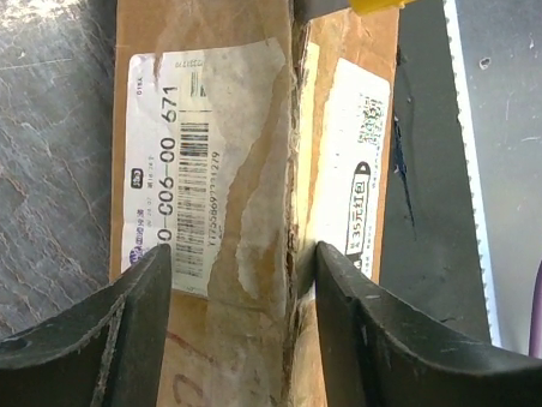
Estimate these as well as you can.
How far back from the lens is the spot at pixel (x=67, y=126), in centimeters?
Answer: 17.8 centimeters.
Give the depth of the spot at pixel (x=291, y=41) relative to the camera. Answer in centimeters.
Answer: 12.0 centimeters.
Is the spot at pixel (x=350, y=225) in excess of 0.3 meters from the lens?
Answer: Nope.
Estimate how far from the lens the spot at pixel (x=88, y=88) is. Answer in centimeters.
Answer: 18.0 centimeters.
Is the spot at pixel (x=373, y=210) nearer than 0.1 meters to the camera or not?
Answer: Nope.
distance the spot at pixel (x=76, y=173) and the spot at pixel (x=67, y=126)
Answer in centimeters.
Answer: 1.8 centimeters.
